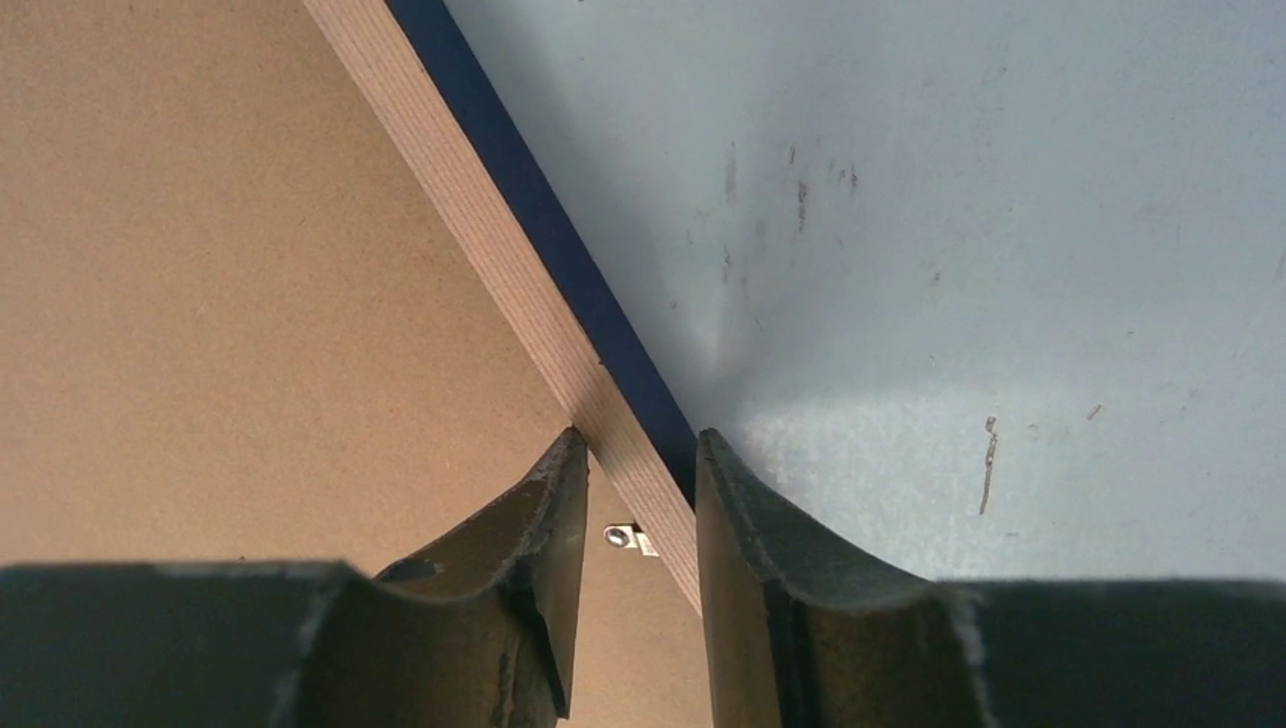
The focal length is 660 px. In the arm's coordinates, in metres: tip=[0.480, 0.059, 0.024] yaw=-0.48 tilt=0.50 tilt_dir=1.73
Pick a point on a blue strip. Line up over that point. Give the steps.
Blue strip: at (457, 91)
Spot straight below the gripper: (641, 438)
Error right in the image ≈ -0.033 m
Error up in the image ≈ 0.073 m
Image right, in the arm's axes = (cos(yaw), sin(yaw)) = (cos(-0.48), sin(-0.48)) = (0.887, -0.462)
Image up, in the arm's axes = (-sin(yaw), cos(yaw)) = (0.462, 0.887)
Move = error right × image right + error up × image up = -0.033 × (0.887, -0.462) + 0.073 × (0.462, 0.887) = (0.004, 0.080) m
New position = tip + move = (0.480, 0.059) + (0.004, 0.080) = (0.484, 0.139) m
Length of the move = √(0.004² + 0.080²) = 0.080 m
Lined up before moving (within 0.02 m)? 0.080 ≥ 0.02, so no
